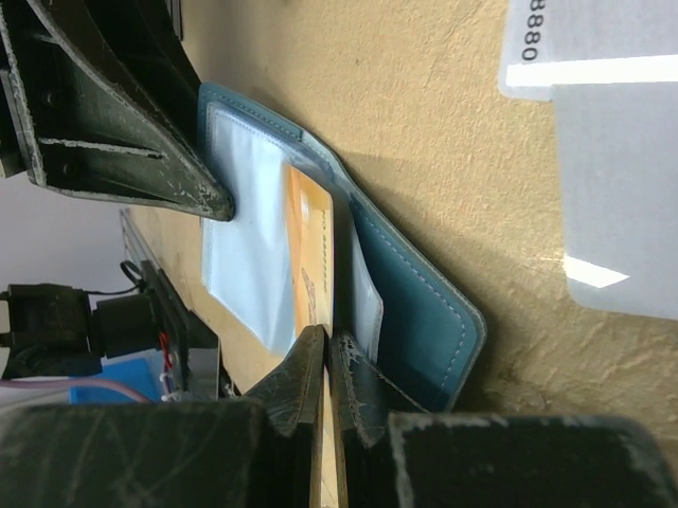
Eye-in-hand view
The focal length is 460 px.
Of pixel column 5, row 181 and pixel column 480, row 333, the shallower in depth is pixel column 480, row 333.
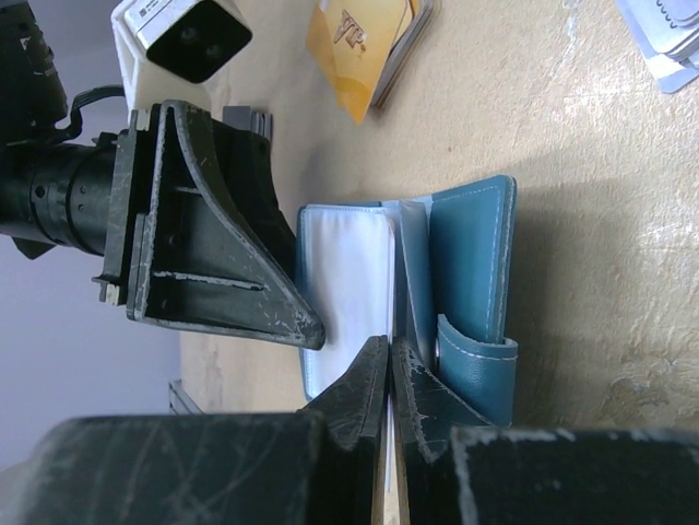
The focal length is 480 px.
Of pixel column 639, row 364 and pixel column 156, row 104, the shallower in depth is pixel column 639, row 364.
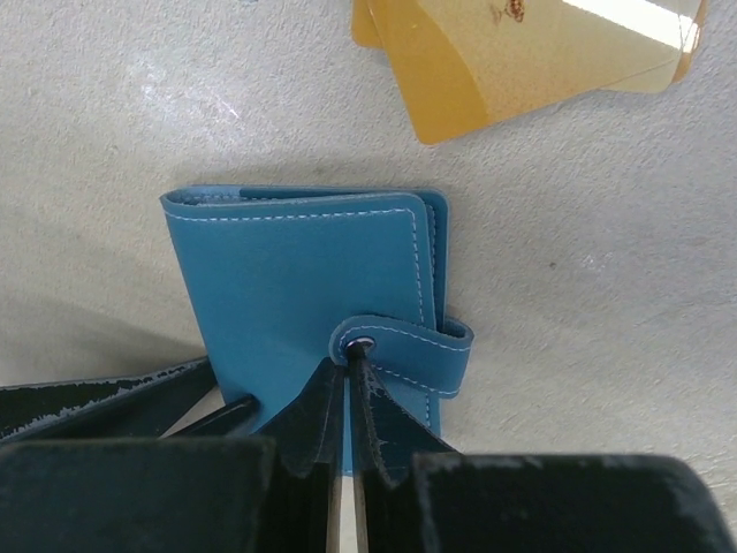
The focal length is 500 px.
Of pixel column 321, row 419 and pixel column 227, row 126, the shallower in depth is pixel column 321, row 419.
